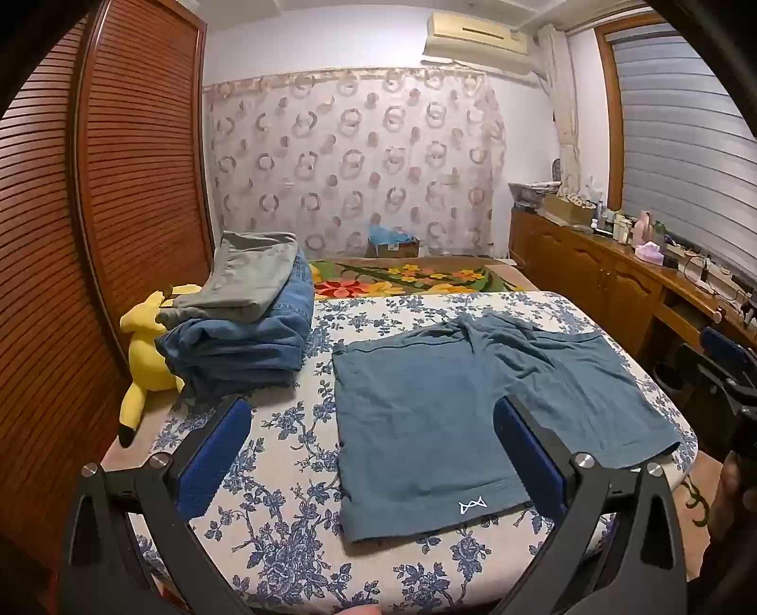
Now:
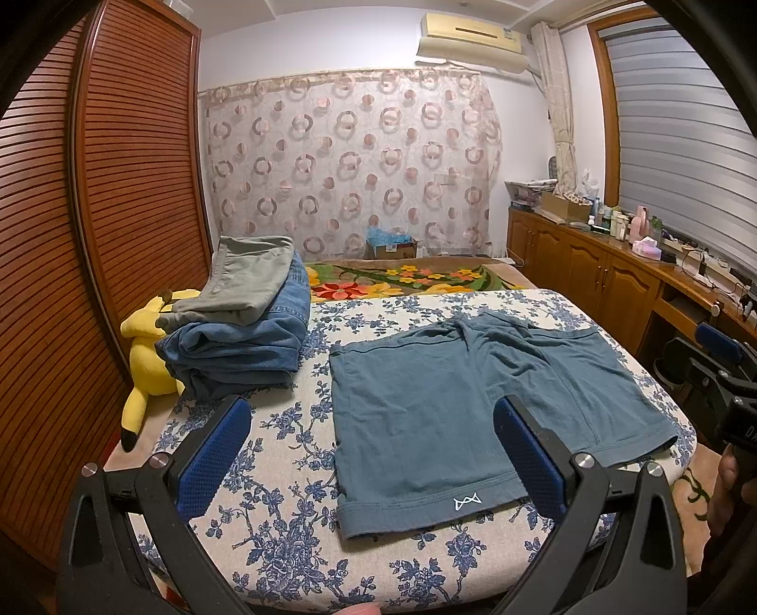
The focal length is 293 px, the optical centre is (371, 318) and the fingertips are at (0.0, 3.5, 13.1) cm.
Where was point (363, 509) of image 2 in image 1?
[367, 512]
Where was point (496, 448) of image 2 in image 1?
[500, 450]
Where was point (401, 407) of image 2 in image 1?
[406, 408]
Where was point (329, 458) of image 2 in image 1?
[332, 459]
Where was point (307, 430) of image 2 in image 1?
[310, 430]
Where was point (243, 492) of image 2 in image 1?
[244, 493]
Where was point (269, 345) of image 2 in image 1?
[272, 343]
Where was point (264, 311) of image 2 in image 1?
[267, 308]
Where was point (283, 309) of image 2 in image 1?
[287, 307]
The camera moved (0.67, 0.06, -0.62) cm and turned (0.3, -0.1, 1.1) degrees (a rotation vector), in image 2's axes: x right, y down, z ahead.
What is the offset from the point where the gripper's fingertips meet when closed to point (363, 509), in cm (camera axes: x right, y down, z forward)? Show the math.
In image 1: (367, 512)
Lens distortion: too large to triangulate
Depth by eye ~ 19.4 cm
Right of the camera ~ -0.7 cm
Down from the camera ~ 15.0 cm
From the fingertips = (right, down, depth) - fingertips = (-0.7, 15.0, 19.4) - (0.0, 3.5, 13.1) = (-0.7, 11.5, 6.3) cm
If I closed now, would that point be between the fingertips? no
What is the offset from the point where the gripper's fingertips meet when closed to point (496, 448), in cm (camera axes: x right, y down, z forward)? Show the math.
In image 1: (500, 450)
Lens distortion: too large to triangulate
Depth by eye ~ 24.9 cm
Right of the camera ~ 12.2 cm
Down from the camera ~ 12.8 cm
From the fingertips = (right, down, depth) - fingertips = (12.2, 12.8, 24.9) - (0.0, 3.5, 13.1) = (12.2, 9.3, 11.8) cm
If I closed now, would that point be between the fingertips? no
